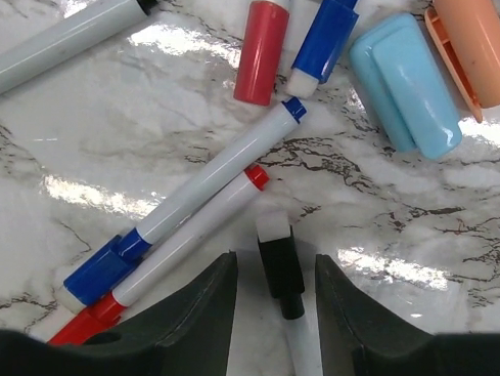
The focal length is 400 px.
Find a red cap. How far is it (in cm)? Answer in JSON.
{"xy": [268, 17], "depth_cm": 12.1}
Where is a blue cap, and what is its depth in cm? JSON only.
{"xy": [293, 105], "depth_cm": 13.1}
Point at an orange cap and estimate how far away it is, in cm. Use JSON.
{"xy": [464, 25], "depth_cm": 11.7}
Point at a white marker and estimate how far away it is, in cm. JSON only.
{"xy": [128, 5], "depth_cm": 12.0}
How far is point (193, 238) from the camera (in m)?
0.143
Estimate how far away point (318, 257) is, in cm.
14.3
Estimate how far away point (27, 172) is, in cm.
14.0
